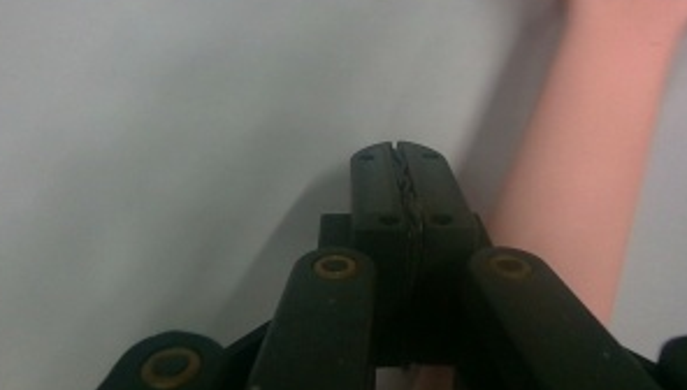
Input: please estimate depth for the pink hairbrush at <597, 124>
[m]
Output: 0.090
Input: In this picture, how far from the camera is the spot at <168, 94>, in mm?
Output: 120
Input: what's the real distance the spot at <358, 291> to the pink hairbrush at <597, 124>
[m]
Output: 0.055
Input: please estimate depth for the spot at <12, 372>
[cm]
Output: 11.4
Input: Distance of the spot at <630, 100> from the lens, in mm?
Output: 91
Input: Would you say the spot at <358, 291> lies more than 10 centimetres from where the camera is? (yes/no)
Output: no
